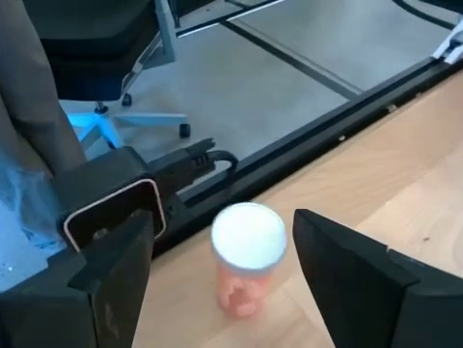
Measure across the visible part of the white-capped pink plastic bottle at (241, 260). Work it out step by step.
Physical size ≈ 2.3 cm
Endpoints: (218, 263), (284, 255)
Size in pixels = √((284 - 218)² + (263 - 255)²) = 66 px
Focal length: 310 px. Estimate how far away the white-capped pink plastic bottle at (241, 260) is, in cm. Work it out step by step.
Depth = focal length × physical size / size in pixels = 310 × 2.3 / 66 = 10.8 cm
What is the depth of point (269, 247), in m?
0.11
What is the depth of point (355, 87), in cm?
160.7
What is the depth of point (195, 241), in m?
0.18
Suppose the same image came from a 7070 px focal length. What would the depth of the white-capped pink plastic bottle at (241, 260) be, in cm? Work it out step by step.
Depth = focal length × physical size / size in pixels = 7070 × 2.3 / 66 = 246.4 cm
